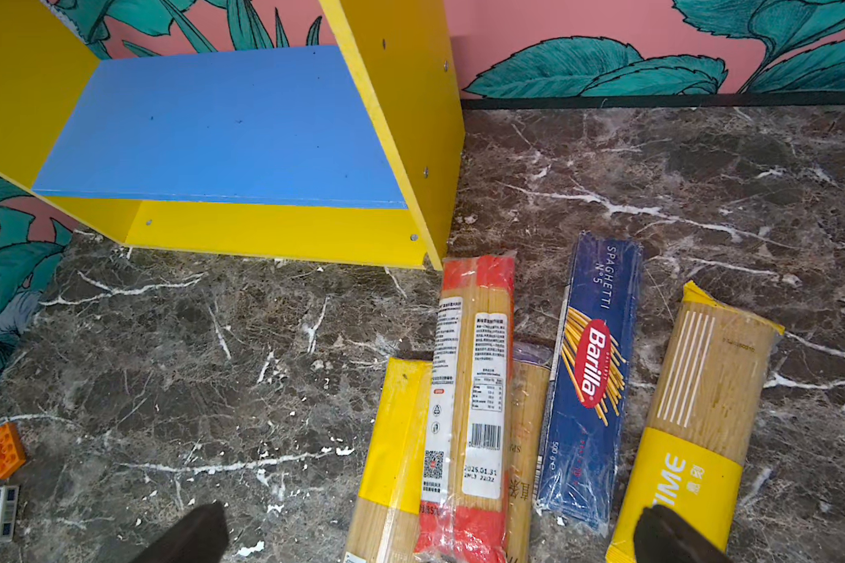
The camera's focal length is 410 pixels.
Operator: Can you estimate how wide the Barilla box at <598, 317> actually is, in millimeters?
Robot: Something like 69 mm.
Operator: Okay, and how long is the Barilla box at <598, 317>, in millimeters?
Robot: Approximately 259 mm.
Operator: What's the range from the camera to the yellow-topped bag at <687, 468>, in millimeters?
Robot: Depth: 364 mm.
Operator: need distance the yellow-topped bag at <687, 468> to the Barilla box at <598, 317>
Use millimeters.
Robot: I get 143 mm.
